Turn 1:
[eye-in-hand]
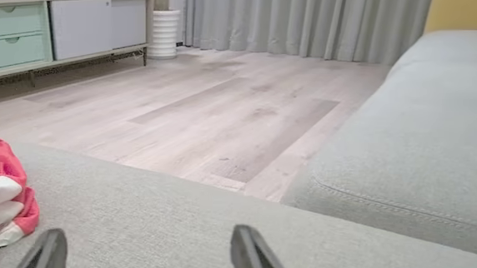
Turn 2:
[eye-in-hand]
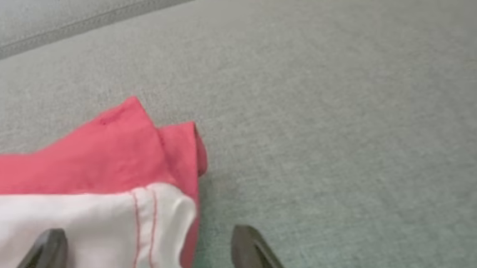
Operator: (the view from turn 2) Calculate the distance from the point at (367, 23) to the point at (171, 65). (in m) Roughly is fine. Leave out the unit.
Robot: 0.1
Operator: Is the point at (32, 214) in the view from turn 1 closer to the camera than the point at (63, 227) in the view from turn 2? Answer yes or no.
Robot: no
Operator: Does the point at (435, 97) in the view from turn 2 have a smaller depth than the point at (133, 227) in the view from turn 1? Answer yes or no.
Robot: yes
